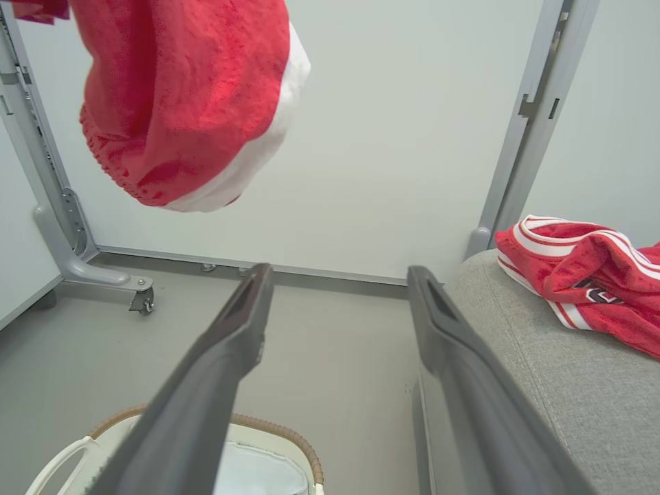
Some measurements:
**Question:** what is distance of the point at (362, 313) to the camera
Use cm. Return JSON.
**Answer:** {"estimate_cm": 81.2}

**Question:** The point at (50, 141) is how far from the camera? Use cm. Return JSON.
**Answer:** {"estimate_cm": 71.6}

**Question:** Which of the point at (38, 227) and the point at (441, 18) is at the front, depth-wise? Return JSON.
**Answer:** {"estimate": "point at (441, 18)"}

